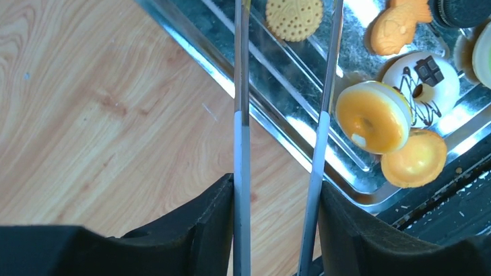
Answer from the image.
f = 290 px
Between the orange donut near column 373, row 116 and the image centre, which has the smaller pixel x-coordinate, the centre or the object?
The centre
Would you be wrong to say the white chocolate donut near column 433, row 103 is in neither the centre nor the left of the picture?
No
A gripper heading camera-right to come level with the white chocolate donut near column 433, row 103 halts here. Which error is this, overshot or stopped short?
Stopped short
Splitting the image down the middle, would the left piece hold less or more of the orange donut near column 373, row 116 than the right piece?
Less
